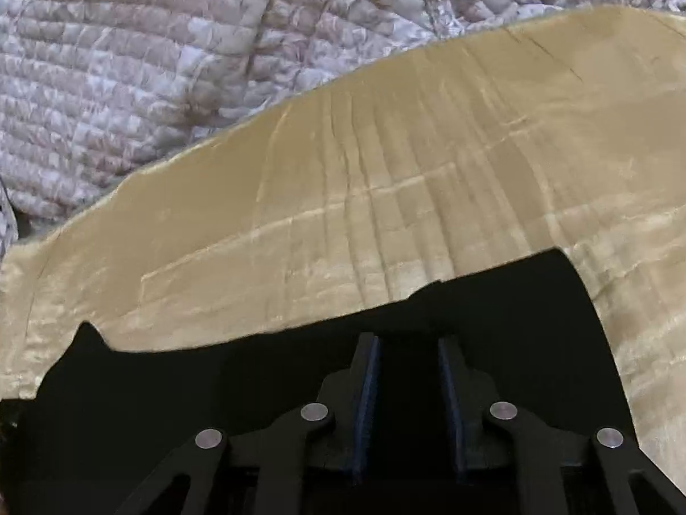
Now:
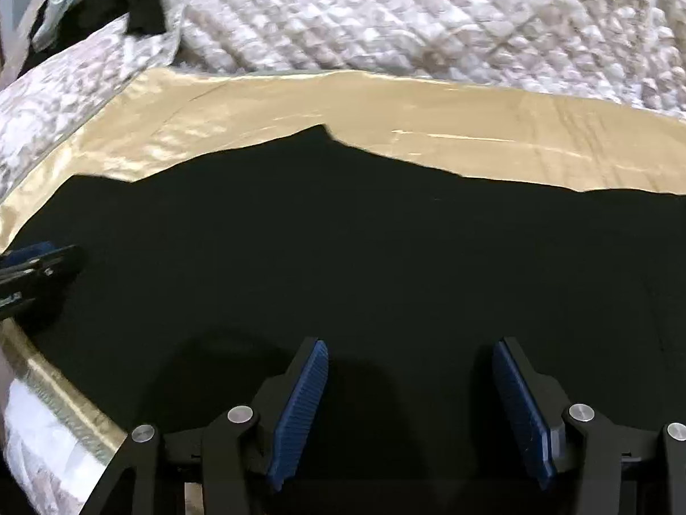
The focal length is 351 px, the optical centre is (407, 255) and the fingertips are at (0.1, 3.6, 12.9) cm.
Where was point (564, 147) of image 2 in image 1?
[306, 201]
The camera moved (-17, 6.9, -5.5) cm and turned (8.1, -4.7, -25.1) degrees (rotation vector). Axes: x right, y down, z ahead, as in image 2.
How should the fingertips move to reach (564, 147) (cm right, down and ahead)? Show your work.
Same point in image 1: (306, 201)
Lens distortion: too large to triangulate
Depth ≈ 27.1 cm
Right of the camera ≈ 13.5 cm
Down from the camera ≈ -9.3 cm
Offset = (right, down, depth) − fingertips = (13.5, -9.3, 27.1) − (0.1, 3.6, 12.9) = (13.4, -12.9, 14.2) cm
Between the fingers? no
